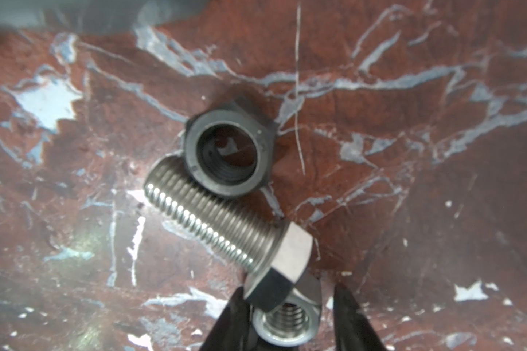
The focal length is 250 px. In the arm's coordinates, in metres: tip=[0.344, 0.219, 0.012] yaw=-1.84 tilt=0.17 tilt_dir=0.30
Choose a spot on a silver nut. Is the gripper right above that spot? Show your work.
Silver nut: at (305, 331)
Going straight down, the gripper lands at: (285, 298)
Error right in the image ~ 0.008 m
Error up in the image ~ -0.004 m
Image right, in the arm's axes = (cos(yaw), sin(yaw)) = (cos(-1.84), sin(-1.84)) = (-0.266, -0.964)
Image up, in the arm's axes = (-sin(yaw), cos(yaw)) = (0.964, -0.266)
Move = error right * image right + error up * image up = 0.008 * (-0.266, -0.964) + (-0.004) * (0.964, -0.266) = (-0.006, -0.007) m
Target = tip + move = (0.344, 0.219) + (-0.006, -0.007) = (0.338, 0.212) m
Distance to move = sqrt((-0.006)**2 + (-0.007)**2) = 0.009 m
Lined up (within 0.02 m)? 0.009 < 0.02, so yes
